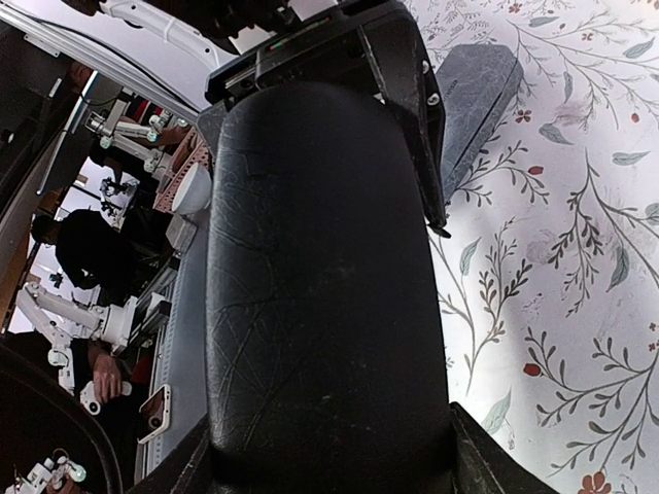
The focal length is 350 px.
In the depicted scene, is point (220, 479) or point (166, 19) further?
point (166, 19)

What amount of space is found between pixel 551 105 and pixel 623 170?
0.272ft

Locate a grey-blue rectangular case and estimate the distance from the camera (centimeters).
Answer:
[476,93], 23.5 centimeters

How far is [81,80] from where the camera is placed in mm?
663

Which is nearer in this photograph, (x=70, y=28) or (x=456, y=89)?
(x=456, y=89)

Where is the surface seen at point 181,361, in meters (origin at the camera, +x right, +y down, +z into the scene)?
(-0.247, 0.193, 0.523)

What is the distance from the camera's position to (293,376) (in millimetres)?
71

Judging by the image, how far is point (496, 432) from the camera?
6.46 inches

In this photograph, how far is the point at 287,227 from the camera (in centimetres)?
8.2

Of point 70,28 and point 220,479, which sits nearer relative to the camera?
point 220,479

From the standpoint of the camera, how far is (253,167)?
9.0 centimetres

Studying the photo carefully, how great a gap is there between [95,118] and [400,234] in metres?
0.928

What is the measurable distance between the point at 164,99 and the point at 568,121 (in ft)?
2.297

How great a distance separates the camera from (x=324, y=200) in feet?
0.273

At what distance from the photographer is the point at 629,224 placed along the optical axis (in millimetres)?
150

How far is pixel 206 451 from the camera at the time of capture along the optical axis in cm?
7.0

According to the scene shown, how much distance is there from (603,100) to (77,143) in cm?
104.2

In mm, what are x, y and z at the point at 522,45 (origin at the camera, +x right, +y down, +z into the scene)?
(178, -185, 257)
